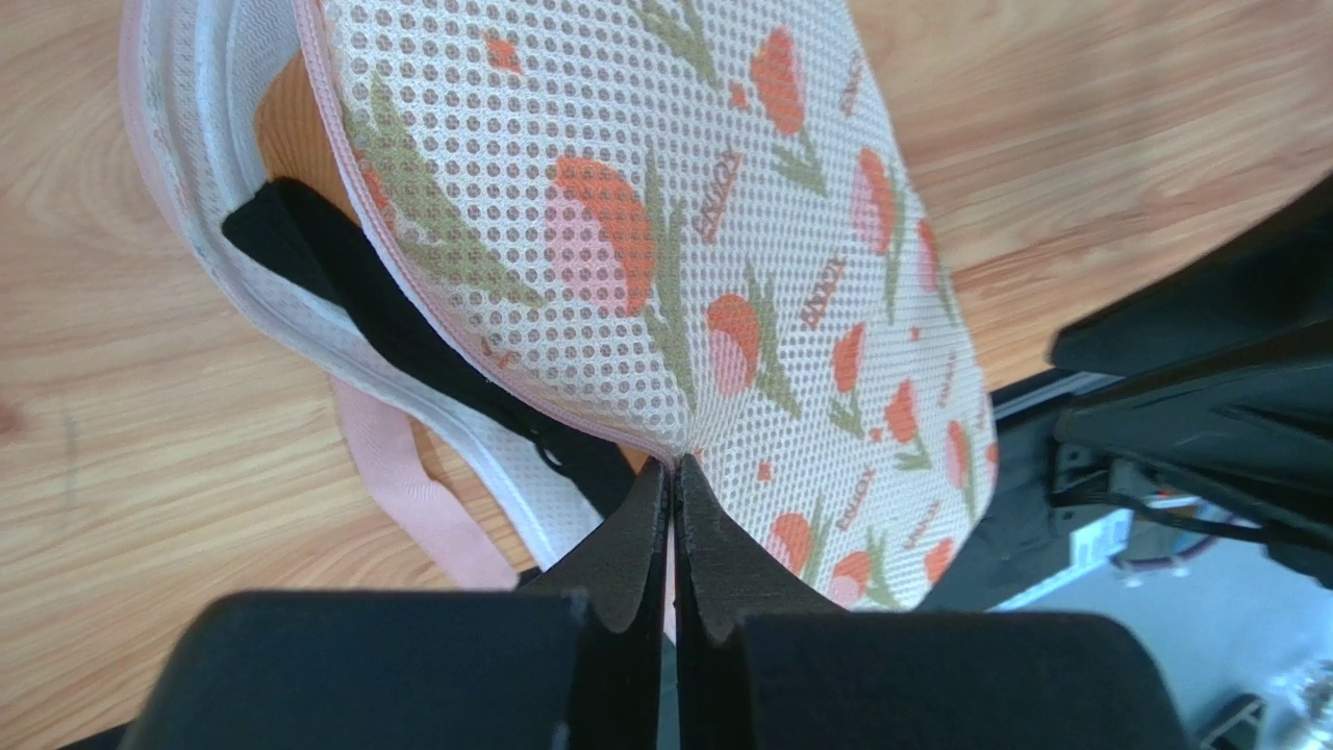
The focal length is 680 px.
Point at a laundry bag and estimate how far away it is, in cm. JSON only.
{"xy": [646, 235], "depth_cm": 14.9}
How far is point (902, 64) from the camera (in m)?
0.253
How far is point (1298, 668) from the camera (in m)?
0.600
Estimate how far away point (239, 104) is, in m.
0.173
